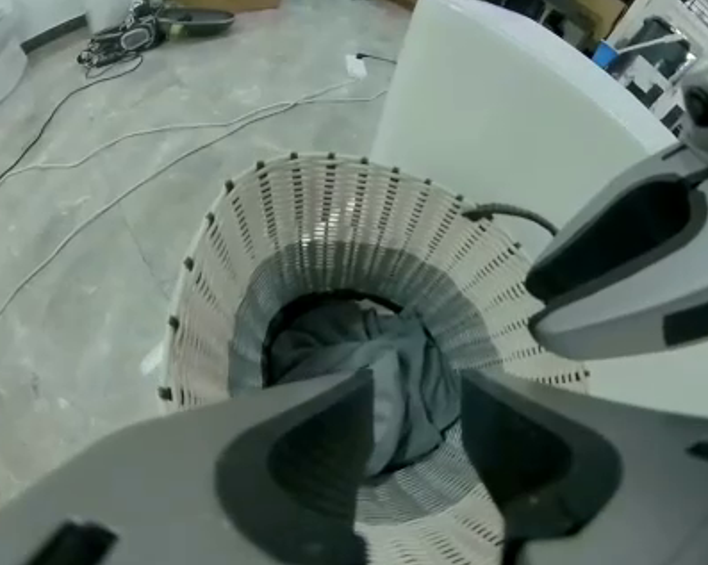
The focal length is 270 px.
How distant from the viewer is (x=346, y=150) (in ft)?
2.69

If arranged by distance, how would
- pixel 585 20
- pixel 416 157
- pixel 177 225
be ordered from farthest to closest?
pixel 585 20 > pixel 177 225 > pixel 416 157

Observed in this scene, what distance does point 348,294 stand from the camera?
1.605 feet

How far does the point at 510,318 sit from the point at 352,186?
0.26 m

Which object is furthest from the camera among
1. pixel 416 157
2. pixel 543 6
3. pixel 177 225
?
pixel 543 6

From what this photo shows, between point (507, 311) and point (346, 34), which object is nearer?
point (507, 311)

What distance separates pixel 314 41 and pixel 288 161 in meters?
1.48

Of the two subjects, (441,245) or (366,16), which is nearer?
(441,245)

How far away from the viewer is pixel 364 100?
37.75 inches

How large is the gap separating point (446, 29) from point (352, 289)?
0.42 m

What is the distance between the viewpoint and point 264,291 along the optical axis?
0.39 m

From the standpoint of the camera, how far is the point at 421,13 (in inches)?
9.42

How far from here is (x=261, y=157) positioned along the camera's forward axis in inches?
29.84

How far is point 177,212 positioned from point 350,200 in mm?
571

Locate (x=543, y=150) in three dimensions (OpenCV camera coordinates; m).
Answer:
(0.226, -0.159, 0.247)

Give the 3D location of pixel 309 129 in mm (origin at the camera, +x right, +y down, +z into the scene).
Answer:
(-171, -511, 837)

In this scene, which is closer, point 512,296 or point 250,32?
point 512,296

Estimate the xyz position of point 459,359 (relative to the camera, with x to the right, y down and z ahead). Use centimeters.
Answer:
(17.0, 13.3, 42.3)

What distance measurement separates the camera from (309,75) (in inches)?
38.67

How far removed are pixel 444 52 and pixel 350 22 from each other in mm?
1886

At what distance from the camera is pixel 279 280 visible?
40.2 centimetres

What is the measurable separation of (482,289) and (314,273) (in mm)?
253

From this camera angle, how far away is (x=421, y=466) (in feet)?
1.22
